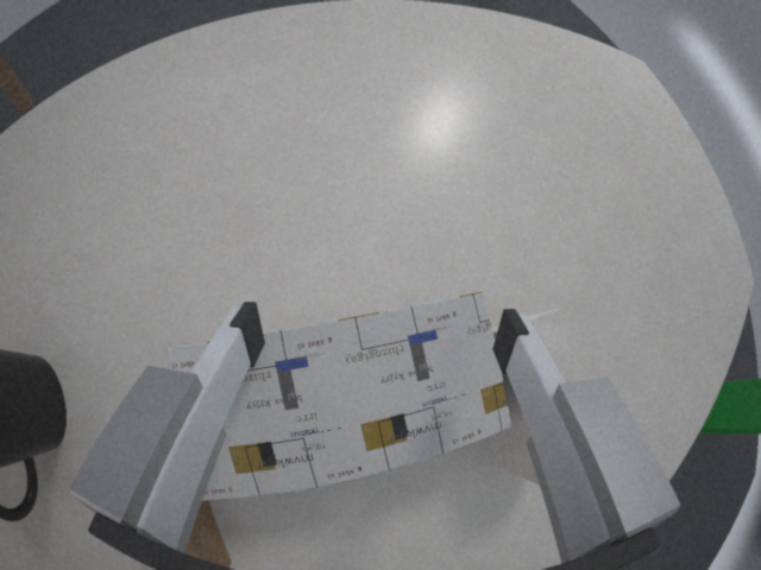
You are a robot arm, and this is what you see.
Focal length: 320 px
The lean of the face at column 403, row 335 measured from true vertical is 90°.
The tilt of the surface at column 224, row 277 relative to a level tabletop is 0°.
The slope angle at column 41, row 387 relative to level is 87°.
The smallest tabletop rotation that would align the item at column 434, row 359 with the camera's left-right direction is 12°.
